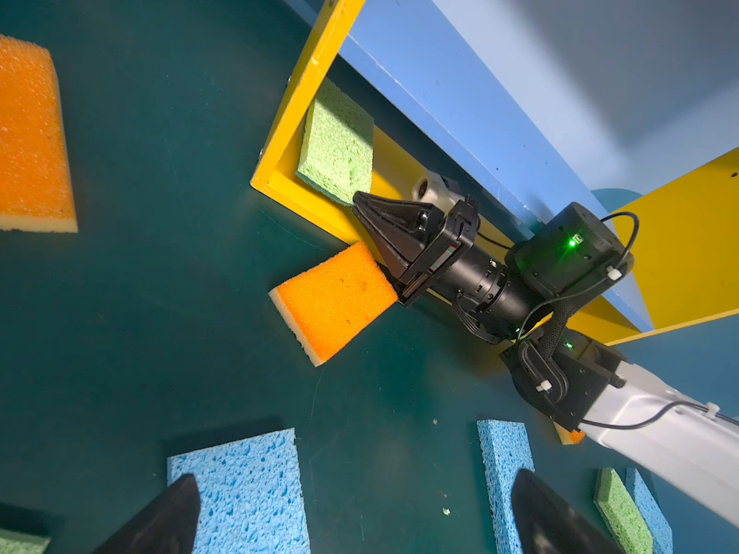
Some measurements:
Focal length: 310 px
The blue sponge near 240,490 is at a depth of 172 millimetres.
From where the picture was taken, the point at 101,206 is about 198 millimetres away.
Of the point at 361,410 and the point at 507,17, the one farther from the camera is the point at 507,17.
